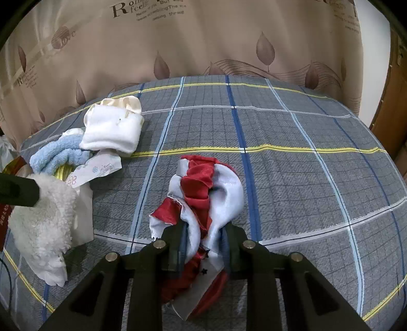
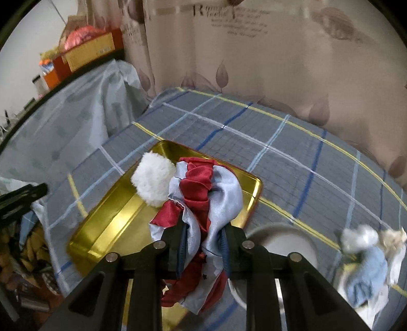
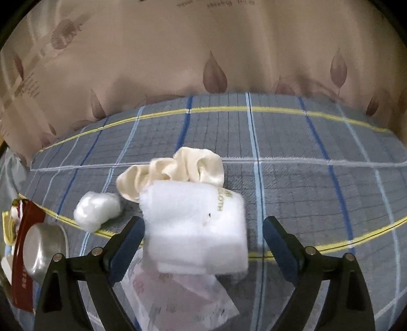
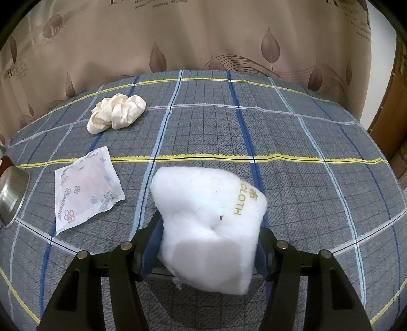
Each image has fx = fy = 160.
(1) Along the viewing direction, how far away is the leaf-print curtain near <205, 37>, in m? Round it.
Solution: 0.26 m
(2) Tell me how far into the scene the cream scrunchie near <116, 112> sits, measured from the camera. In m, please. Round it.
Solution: 0.18 m
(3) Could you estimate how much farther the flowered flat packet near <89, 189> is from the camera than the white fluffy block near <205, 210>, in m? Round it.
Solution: 0.04 m
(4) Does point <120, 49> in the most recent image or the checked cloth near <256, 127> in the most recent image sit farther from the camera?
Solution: point <120, 49> in the most recent image
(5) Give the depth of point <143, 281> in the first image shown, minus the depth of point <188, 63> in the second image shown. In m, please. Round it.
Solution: -0.38 m
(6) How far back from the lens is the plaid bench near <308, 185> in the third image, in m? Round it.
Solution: 0.15 m
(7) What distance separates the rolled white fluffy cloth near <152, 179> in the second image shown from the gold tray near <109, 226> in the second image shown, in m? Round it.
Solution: 0.11 m
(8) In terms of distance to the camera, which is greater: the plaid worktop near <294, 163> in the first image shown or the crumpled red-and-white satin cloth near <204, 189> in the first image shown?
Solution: the plaid worktop
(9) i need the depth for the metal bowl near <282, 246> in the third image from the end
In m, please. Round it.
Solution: 0.14 m
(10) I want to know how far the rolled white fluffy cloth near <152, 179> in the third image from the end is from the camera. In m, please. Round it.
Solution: 0.20 m
